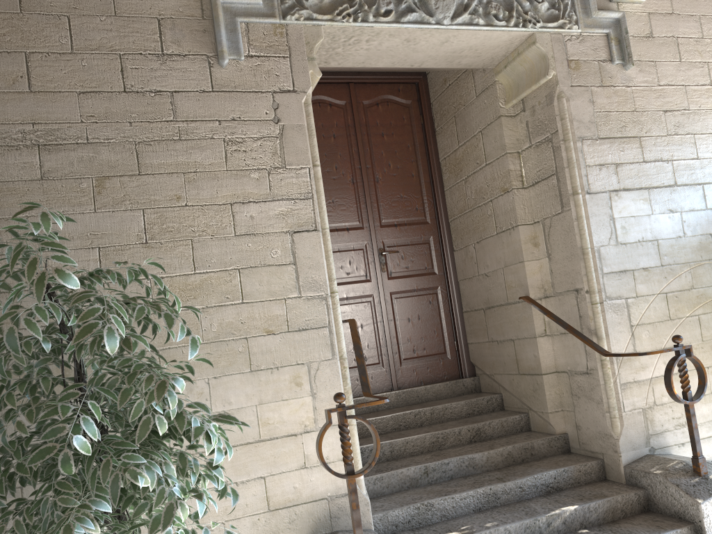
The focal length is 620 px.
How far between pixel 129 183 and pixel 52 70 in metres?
0.50

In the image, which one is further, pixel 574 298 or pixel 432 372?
pixel 432 372

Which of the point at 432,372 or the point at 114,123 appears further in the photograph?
the point at 432,372

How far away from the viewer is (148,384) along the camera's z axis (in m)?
1.52

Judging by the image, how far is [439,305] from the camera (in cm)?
405

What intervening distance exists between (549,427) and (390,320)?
45.5 inches

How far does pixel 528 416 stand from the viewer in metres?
3.51

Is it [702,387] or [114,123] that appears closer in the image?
[114,123]

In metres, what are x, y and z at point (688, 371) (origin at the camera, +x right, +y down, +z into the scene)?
(1.68, 0.38, 3.11)

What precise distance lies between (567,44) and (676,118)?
0.74 metres

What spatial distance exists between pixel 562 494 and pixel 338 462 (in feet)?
3.71

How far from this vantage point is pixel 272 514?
7.88 feet

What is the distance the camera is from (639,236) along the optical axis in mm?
3106

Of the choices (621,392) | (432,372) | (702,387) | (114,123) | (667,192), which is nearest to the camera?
(114,123)

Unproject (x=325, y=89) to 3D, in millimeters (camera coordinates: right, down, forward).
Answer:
(-194, -1324, 3952)

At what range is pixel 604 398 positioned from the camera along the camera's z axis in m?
2.99

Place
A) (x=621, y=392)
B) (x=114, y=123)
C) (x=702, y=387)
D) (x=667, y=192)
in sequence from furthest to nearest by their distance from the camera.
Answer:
(x=667, y=192)
(x=621, y=392)
(x=702, y=387)
(x=114, y=123)

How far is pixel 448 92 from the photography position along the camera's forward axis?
3.91m

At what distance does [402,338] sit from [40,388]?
251cm

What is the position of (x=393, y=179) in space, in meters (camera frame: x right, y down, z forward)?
(0.24, -0.76, 4.04)

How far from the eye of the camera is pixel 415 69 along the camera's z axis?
3.54m

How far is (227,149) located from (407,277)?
178 centimetres

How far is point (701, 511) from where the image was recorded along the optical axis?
2.53 meters
